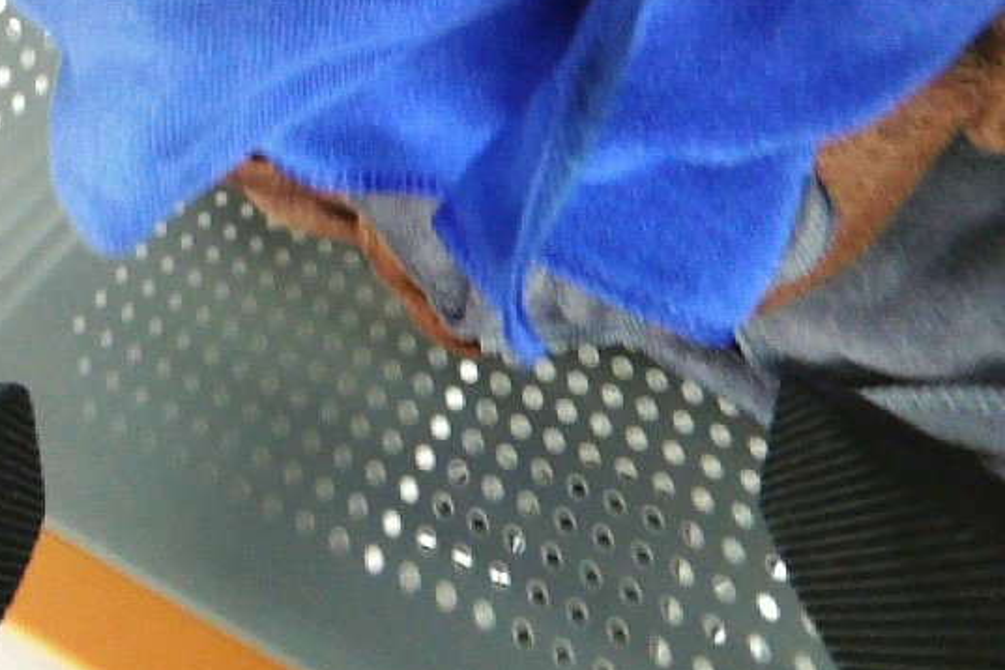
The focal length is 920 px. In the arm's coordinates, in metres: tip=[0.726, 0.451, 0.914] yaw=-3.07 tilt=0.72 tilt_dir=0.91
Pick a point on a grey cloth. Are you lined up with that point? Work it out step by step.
Grey cloth: pixel (914, 320)
Where the gripper would land if lowered vertically: (509, 274)
Error right in the image ~ 0.068 m
Error up in the image ~ -0.055 m
Image right, in the arm's axes = (cos(yaw), sin(yaw)) = (cos(-3.07), sin(-3.07)) = (-0.997, -0.072)
Image up, in the arm's axes = (-sin(yaw), cos(yaw)) = (0.072, -0.997)
Move = error right * image right + error up * image up = 0.068 * (-0.997, -0.072) + (-0.055) * (0.072, -0.997) = (-0.072, 0.050) m
Target = tip + move = (0.726, 0.451) + (-0.072, 0.050) = (0.654, 0.501) m
Distance to move = sqrt((-0.072)**2 + 0.050**2) = 0.088 m
Lined up (within 0.02 m)? 0.088 >= 0.02, so no
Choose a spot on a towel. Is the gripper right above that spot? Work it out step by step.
Towel: pixel (425, 21)
Where the gripper would land if lowered vertically: (509, 274)
Error right in the image ~ -0.032 m
Error up in the image ~ 0.012 m
Image right, in the arm's axes = (cos(yaw), sin(yaw)) = (cos(-3.07), sin(-3.07)) = (-0.997, -0.072)
Image up, in the arm's axes = (-sin(yaw), cos(yaw)) = (0.072, -0.997)
Move = error right * image right + error up * image up = -0.032 * (-0.997, -0.072) + 0.012 * (0.072, -0.997) = (0.033, -0.010) m
Target = tip + move = (0.726, 0.451) + (0.033, -0.010) = (0.759, 0.441) m
Distance to move = sqrt(0.033**2 + (-0.010)**2) = 0.034 m
Lined up (within 0.02 m)? 0.034 >= 0.02, so no
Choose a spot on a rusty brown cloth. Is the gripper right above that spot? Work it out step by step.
Rusty brown cloth: pixel (914, 154)
Where the gripper would land if lowered vertically: (509, 274)
Error right in the image ~ 0.052 m
Error up in the image ~ -0.019 m, after correcting for the viewing angle (in raw pixels, the point is above the landing spot)
Image right, in the arm's axes = (cos(yaw), sin(yaw)) = (cos(-3.07), sin(-3.07)) = (-0.997, -0.072)
Image up, in the arm's axes = (-sin(yaw), cos(yaw)) = (0.072, -0.997)
Move = error right * image right + error up * image up = 0.052 * (-0.997, -0.072) + (-0.019) * (0.072, -0.997) = (-0.053, 0.015) m
Target = tip + move = (0.726, 0.451) + (-0.053, 0.015) = (0.673, 0.466) m
Distance to move = sqrt((-0.053)**2 + 0.015**2) = 0.055 m
Lined up (within 0.02 m)? 0.055 >= 0.02, so no
